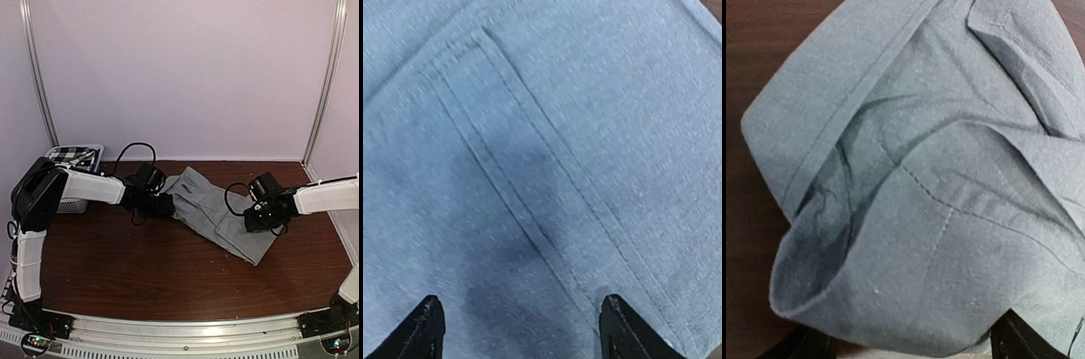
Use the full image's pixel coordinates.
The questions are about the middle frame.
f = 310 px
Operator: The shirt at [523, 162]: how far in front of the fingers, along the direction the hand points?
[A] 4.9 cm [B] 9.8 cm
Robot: A
